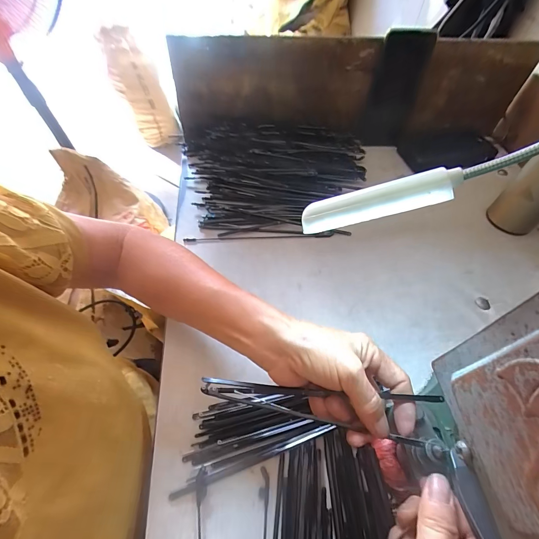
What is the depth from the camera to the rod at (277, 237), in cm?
41.6
